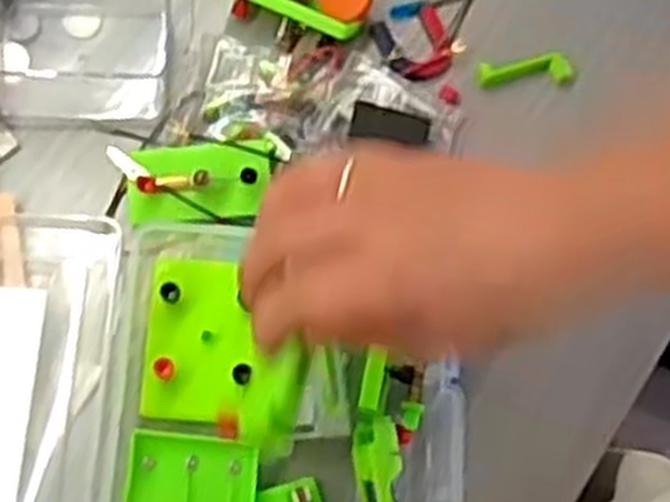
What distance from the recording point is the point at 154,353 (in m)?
0.519

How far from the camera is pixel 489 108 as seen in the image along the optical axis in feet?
1.899

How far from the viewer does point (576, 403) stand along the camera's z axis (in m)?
0.734

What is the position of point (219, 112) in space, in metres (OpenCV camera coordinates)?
(-0.061, -0.073, 0.558)

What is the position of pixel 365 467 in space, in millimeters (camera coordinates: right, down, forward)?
(12, 98, 506)

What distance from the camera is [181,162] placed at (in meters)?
0.542

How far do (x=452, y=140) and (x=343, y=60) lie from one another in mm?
71

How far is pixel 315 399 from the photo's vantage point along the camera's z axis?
19.76 inches

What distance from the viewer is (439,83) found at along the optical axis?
582mm

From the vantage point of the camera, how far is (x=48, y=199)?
562mm

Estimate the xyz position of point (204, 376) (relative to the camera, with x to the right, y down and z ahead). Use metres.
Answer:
(-0.064, 0.060, 0.520)

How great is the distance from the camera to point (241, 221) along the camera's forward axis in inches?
21.32

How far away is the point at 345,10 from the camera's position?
579mm

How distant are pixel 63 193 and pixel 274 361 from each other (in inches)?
8.12
